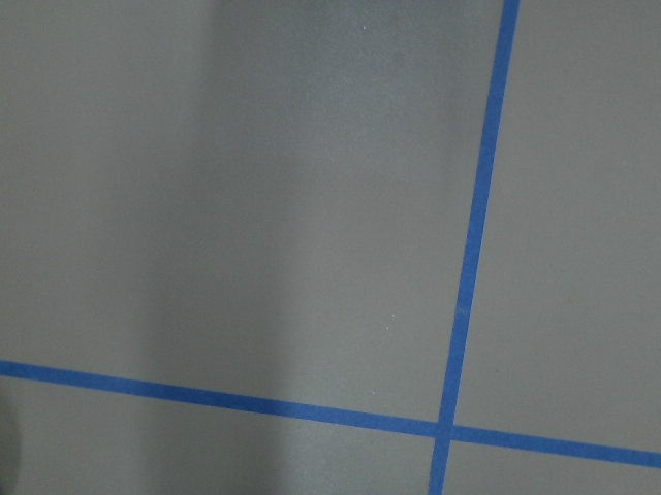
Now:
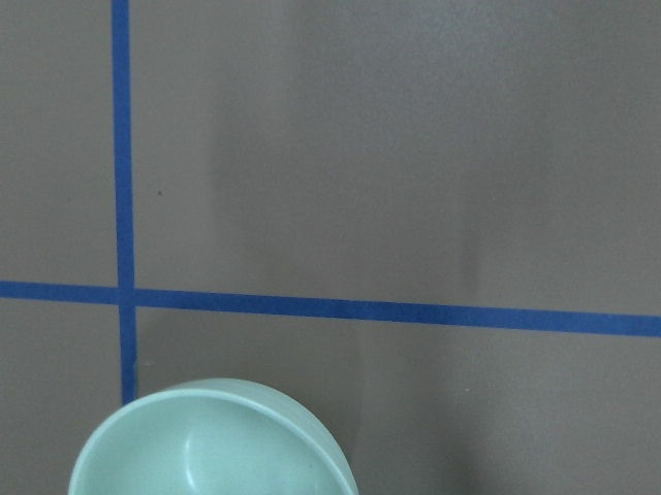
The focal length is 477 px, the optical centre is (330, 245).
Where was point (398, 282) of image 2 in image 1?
[59, 352]
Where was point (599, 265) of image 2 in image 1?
[201, 354]
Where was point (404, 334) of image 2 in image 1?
[59, 393]
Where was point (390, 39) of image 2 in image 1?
[72, 175]
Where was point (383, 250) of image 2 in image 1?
[50, 327]
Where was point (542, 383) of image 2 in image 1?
[156, 437]
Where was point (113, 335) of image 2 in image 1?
out of view
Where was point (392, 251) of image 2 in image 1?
[57, 328]
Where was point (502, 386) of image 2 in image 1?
[128, 438]
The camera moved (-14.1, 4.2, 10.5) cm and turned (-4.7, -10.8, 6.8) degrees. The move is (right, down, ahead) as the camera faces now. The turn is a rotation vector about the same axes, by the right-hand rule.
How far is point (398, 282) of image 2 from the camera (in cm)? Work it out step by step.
In image 1: (59, 352)
Lens distortion: small
Without the rotation = (59, 352) rotated by (4.7, 10.8, -6.8) degrees = (181, 328)
Parallax in x = 181 - 398 = -217 px
Pixels from centre = 181 - 330 = -149 px
Depth = (focal length · move right - pixels from centre · move ahead) / parallax = (477 · (-14.1) - (-149) · 10.5) / (-217) = (-6725.7 - (-1564.5)) / (-217) = -5161.2 / (-217) = 23.8 cm
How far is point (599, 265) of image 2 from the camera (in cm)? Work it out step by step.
In image 1: (201, 354)
Lens distortion: small
Without the rotation = (201, 354) rotated by (4.7, 10.8, -6.8) degrees = (306, 319)
Parallax in x = 306 - 599 = -293 px
Pixels from centre = 306 - 330 = -24 px
Depth = (focal length · move right - pixels from centre · move ahead) / parallax = (477 · (-14.1) - (-24) · 10.5) / (-293) = (-6725.7 - (-252)) / (-293) = -6473.7 / (-293) = 22.1 cm
